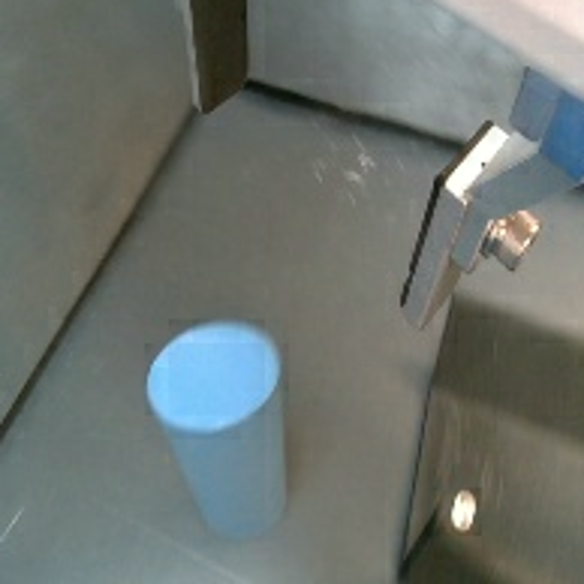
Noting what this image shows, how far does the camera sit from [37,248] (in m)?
0.27

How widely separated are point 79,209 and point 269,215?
11.9 centimetres

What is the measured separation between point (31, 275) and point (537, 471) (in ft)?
0.91

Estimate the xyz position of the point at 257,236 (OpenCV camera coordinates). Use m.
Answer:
(-0.023, -0.027, 0.307)

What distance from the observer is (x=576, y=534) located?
21.9cm

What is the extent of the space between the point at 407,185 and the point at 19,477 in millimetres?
268

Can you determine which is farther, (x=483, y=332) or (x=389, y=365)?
(x=389, y=365)

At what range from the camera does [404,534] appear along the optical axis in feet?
0.74

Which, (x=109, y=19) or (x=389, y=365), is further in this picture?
(x=109, y=19)

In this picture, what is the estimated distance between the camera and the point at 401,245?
30.3 centimetres

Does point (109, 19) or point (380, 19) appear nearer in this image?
point (109, 19)

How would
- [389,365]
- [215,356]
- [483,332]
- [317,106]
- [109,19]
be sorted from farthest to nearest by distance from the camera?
1. [317,106]
2. [109,19]
3. [389,365]
4. [483,332]
5. [215,356]

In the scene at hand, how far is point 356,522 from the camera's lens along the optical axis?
0.751 feet

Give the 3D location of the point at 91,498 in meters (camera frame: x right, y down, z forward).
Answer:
(-0.100, 0.077, 0.234)

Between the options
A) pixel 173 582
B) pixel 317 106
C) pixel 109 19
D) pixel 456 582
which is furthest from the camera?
pixel 317 106

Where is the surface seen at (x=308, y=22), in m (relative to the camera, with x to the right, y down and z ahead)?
(0.012, -0.151, 0.347)

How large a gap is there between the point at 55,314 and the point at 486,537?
243mm

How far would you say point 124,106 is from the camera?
313 millimetres

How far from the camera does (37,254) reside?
0.27m

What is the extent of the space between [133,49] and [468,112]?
0.23 m

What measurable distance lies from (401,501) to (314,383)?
6.3 centimetres

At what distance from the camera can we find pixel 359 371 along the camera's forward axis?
264 mm

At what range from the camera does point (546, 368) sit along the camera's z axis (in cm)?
23.5
